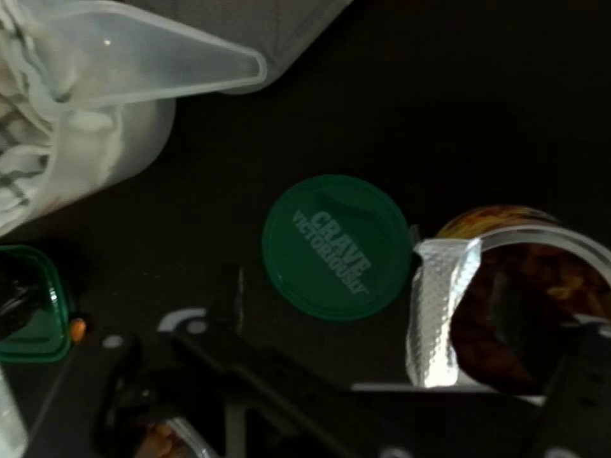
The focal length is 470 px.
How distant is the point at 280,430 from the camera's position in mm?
82

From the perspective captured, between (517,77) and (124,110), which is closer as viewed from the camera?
(124,110)

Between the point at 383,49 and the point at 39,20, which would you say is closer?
the point at 39,20

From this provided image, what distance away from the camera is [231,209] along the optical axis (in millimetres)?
291

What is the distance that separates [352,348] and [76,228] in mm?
208

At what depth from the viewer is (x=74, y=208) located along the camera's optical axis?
0.32 metres

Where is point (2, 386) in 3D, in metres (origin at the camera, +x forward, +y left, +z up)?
(0.358, 0.241, -0.126)

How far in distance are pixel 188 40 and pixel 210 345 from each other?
0.14 metres

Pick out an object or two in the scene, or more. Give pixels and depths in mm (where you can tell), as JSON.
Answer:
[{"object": "green lid", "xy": [336, 248], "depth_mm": 274}, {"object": "can", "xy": [492, 218]}]

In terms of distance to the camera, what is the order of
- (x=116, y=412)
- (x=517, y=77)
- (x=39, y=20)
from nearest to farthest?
1. (x=116, y=412)
2. (x=39, y=20)
3. (x=517, y=77)

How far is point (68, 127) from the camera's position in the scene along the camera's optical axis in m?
0.18

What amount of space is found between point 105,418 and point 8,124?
184 millimetres

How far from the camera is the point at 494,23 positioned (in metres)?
0.24

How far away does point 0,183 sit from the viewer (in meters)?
0.19

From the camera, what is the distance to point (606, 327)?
4.71 inches

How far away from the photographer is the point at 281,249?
280 millimetres

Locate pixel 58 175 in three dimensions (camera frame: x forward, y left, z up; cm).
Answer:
(18.8, 10.3, 2.2)

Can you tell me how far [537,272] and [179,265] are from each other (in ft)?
0.70
